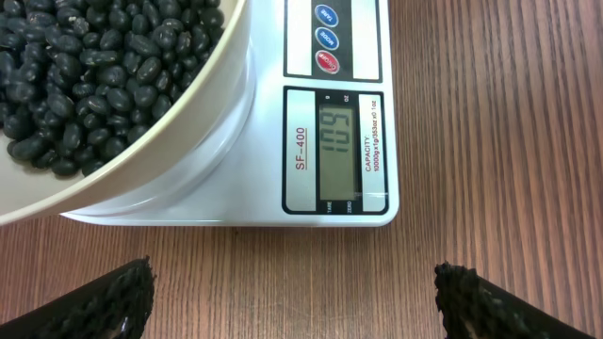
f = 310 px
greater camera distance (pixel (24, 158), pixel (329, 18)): Pixel (329, 18).
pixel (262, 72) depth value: 6.4 in.
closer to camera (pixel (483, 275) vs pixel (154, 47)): Pixel (154, 47).
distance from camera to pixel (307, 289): 6.6 in.
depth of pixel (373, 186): 6.3 in.
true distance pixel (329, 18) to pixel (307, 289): 6.0 in.
